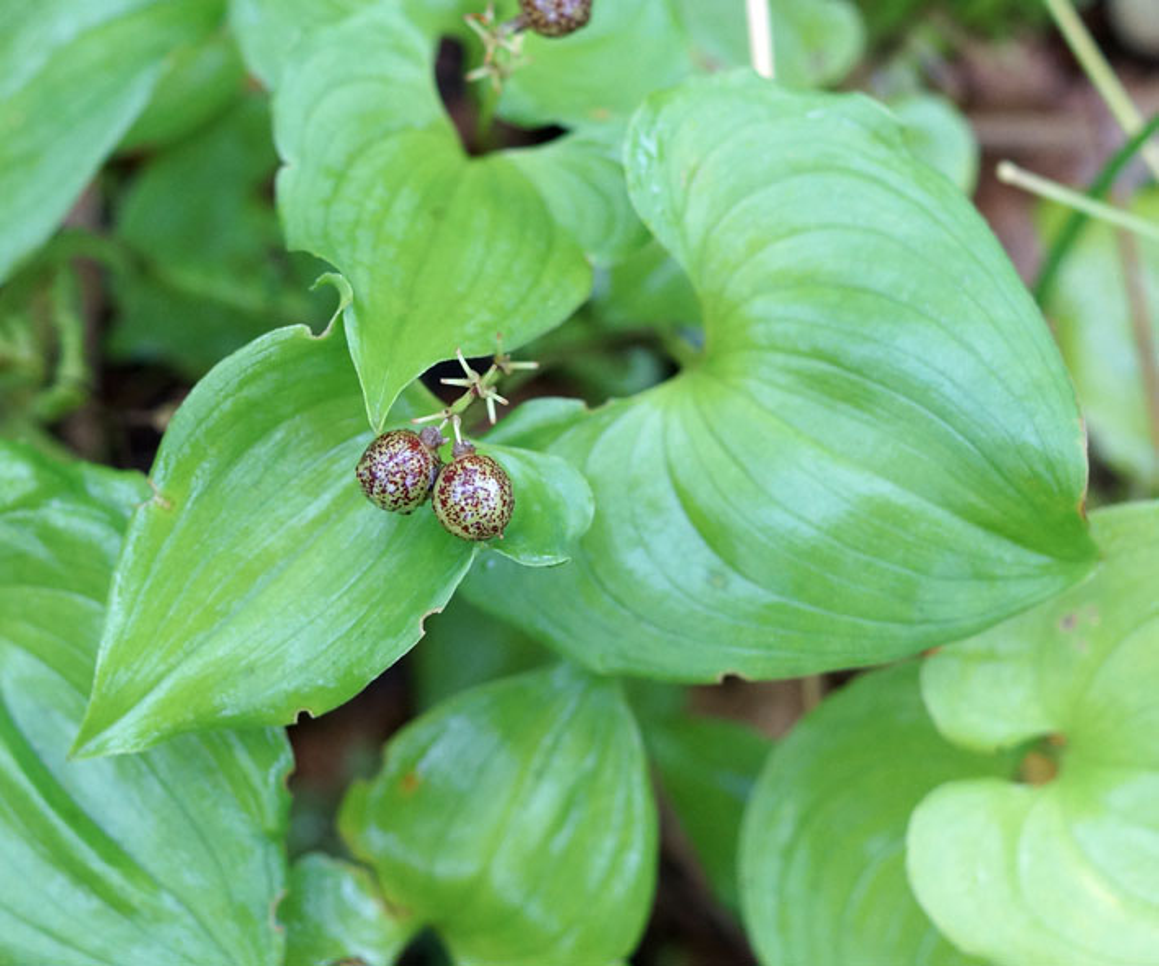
Question: Set the gripper width for the green leaf at pixel (814,412): how wide is it? Reply in plain English.
Answer: That'd be about 5.1 cm.

Question: What length does the pair of berry at pixel (447,486) have? Reply in plain English.
Answer: About 1.2 cm.

Question: Work out how far the green leaf at pixel (814,412) is from the camera's viewpoint. Reply in plain English.
Answer: Close to 14.1 cm.

